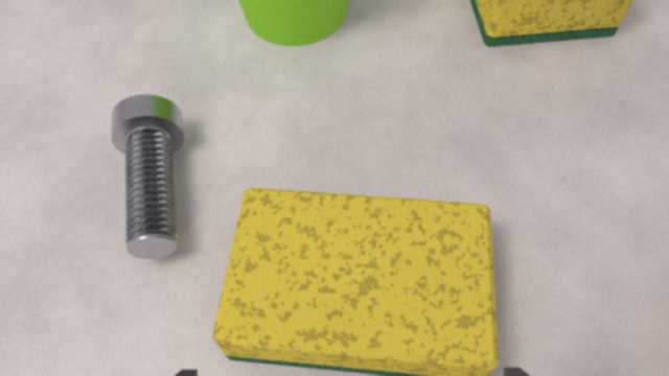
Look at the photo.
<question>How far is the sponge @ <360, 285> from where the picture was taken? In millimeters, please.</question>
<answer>I'd say 195 millimeters.</answer>
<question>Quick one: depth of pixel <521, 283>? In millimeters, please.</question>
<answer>The depth is 221 millimeters.</answer>
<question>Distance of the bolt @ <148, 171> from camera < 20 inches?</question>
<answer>Yes.</answer>
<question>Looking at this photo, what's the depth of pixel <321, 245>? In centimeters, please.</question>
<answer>Estimated at 20.4 centimeters.</answer>
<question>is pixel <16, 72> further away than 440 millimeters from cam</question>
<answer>No.</answer>
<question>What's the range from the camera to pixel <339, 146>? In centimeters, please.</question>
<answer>25.9 centimeters, roughly.</answer>
